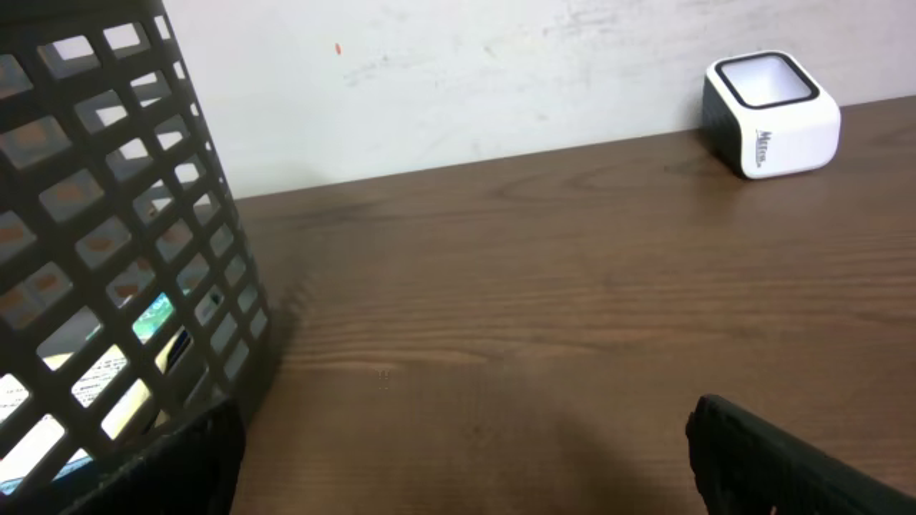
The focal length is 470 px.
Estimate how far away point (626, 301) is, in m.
0.350
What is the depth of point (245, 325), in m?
0.310
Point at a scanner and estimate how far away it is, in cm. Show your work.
Location: (769, 116)
Edge pixels: (700, 125), (836, 103)
Apparent span = √((836 − 700)² + (125 − 103)²) = 138 px
Physical span ≈ 13.2 cm
Distance = focal length × physical span ÷ apparent span = 470 × 13.2 ÷ 138 = 45.0 cm
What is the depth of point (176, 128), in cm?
25.4
